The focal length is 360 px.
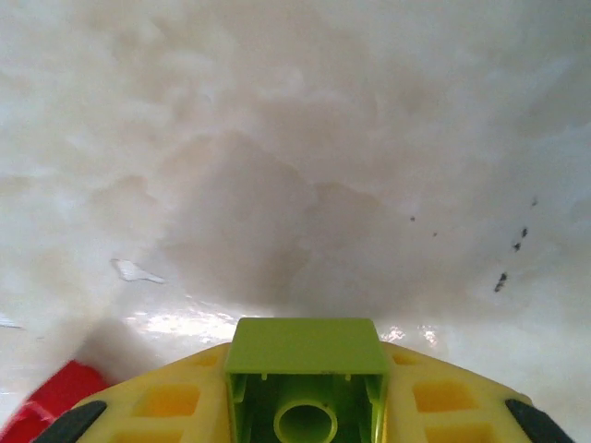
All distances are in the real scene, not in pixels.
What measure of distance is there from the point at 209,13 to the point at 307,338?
0.09 metres

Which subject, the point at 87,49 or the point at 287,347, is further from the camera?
the point at 87,49

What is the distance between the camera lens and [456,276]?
10.8cm

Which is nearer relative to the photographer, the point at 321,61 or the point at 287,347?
the point at 287,347

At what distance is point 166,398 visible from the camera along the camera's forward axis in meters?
0.07

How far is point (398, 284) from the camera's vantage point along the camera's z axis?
11.0 centimetres

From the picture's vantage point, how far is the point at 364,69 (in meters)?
0.10

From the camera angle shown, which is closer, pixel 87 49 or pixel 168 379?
pixel 168 379

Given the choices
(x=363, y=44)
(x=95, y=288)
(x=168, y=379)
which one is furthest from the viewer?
(x=95, y=288)

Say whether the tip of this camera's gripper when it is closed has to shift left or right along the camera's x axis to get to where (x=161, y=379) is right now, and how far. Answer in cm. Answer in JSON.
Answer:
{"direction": "left", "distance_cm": 2.7}

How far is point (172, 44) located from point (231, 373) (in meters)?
0.09

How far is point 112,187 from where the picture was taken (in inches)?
4.34

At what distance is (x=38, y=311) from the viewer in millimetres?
122

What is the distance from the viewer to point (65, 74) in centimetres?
10.3

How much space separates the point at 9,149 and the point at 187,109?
58 millimetres

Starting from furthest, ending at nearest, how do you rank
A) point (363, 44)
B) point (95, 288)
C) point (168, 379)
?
point (95, 288)
point (363, 44)
point (168, 379)

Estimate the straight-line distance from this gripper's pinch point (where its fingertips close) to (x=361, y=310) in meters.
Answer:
0.03

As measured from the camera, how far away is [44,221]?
114mm

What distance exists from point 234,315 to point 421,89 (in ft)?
0.28

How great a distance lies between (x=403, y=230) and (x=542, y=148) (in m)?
0.04

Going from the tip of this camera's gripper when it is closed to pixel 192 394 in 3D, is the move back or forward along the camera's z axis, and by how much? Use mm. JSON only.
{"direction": "back", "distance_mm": 24}

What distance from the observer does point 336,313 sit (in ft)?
0.37

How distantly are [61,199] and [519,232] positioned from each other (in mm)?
138

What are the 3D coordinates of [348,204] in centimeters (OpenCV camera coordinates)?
(1.5, -0.6, 10.6)

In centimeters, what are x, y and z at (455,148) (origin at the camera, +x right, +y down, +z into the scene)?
(4.4, -2.1, 10.0)

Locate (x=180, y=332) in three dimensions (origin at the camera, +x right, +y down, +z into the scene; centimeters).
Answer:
(-3.8, 3.6, 12.0)

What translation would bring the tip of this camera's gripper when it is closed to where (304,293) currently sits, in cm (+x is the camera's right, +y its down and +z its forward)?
(0.2, -1.4, 2.0)
